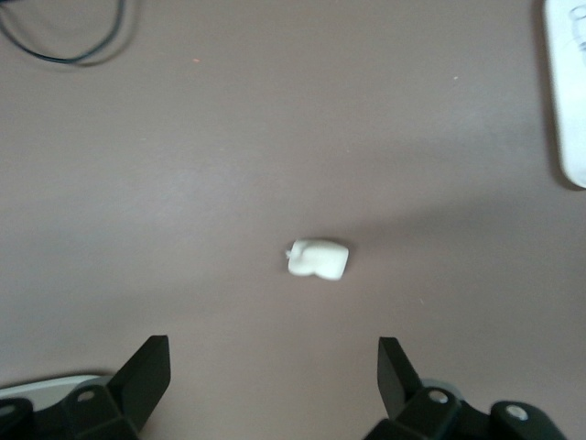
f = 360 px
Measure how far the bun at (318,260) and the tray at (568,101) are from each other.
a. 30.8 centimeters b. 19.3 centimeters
a
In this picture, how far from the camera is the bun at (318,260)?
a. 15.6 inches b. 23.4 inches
a
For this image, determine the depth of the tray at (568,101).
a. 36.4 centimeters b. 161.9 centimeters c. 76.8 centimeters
a
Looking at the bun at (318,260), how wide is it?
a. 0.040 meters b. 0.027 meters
a
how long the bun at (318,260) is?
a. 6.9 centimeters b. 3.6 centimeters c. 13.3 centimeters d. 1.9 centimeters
a
